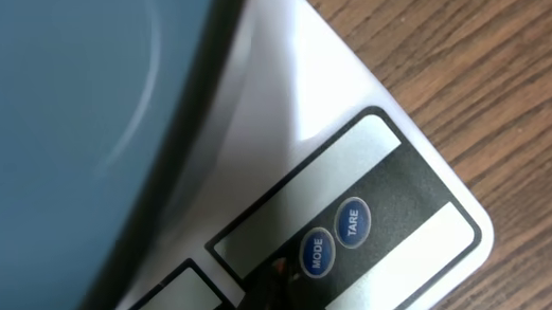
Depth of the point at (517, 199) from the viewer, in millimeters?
117

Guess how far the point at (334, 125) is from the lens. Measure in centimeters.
10.4

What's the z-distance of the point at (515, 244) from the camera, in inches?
4.6

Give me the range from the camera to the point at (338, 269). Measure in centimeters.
10.5

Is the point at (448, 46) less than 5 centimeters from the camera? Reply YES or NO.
NO

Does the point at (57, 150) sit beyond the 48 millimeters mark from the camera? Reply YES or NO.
YES

